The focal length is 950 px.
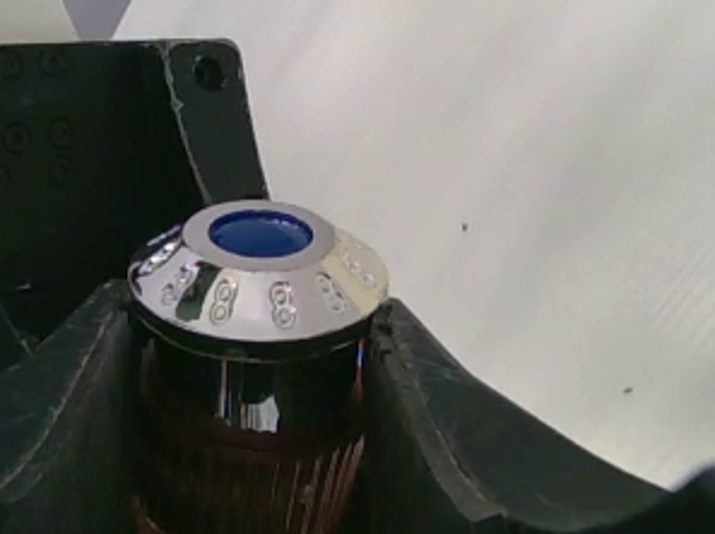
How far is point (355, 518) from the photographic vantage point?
6.05 inches

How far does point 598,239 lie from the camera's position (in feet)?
1.230

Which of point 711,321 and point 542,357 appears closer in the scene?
point 711,321

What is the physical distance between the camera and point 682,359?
345mm

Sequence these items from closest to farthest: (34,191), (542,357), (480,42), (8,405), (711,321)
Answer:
(8,405) → (34,191) → (711,321) → (542,357) → (480,42)

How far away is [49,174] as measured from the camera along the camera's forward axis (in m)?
0.183

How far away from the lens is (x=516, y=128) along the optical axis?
40.8 centimetres

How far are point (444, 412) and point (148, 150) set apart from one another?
0.117 meters

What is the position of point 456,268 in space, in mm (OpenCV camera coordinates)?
(42, 0, 418)

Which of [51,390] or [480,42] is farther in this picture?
[480,42]

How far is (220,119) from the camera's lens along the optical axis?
195 millimetres

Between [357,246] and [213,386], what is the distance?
0.031 metres

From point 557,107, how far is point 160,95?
242 millimetres

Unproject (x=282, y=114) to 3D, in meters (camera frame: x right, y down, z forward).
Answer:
(-0.041, -0.084, 0.513)

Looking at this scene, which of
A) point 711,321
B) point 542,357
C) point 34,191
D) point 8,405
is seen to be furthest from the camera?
point 542,357

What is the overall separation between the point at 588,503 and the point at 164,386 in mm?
73

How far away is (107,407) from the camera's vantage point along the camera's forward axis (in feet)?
0.345

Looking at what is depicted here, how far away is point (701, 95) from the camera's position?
355 millimetres

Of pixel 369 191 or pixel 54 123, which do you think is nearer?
pixel 54 123

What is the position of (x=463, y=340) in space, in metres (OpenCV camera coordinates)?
(0.044, 0.031, 0.409)

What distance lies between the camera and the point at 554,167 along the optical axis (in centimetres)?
39.3

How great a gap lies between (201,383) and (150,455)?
0.048ft

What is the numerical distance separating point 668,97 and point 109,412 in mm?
307
